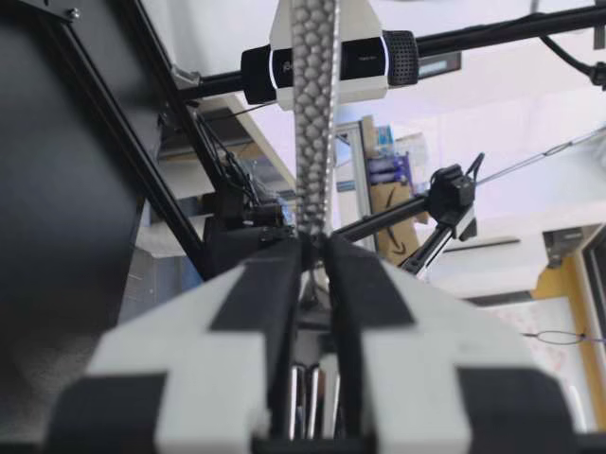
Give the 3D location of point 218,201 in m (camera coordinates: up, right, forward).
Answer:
(0.029, -0.139, 0.815)

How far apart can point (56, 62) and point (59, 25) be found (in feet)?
0.11

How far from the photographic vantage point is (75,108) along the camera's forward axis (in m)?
0.53

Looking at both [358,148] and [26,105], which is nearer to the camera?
[26,105]

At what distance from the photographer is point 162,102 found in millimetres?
712

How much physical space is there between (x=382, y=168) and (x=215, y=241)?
1.47 m

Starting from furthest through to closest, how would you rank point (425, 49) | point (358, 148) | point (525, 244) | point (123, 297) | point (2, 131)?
point (525, 244) → point (358, 148) → point (425, 49) → point (123, 297) → point (2, 131)

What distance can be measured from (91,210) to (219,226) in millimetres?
260

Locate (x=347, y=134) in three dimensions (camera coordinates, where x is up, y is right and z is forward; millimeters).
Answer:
(325, 93, 2209)

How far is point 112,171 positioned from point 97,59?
0.353ft

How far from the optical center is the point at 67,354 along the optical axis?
47.1 cm

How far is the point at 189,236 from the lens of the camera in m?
0.71

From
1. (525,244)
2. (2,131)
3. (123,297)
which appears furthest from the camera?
(525,244)

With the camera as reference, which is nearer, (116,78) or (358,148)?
(116,78)

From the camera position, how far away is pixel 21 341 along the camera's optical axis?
42.3 centimetres

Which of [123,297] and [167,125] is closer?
[123,297]

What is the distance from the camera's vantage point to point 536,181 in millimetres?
3315

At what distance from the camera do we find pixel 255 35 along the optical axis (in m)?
0.87

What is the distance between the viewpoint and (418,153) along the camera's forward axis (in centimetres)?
227.1

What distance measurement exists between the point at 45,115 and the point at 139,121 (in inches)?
6.34

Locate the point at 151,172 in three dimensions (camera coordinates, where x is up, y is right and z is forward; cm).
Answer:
(5.3, -17.8, 63.1)

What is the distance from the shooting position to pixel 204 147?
79.8 cm

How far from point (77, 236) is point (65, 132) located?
89 millimetres
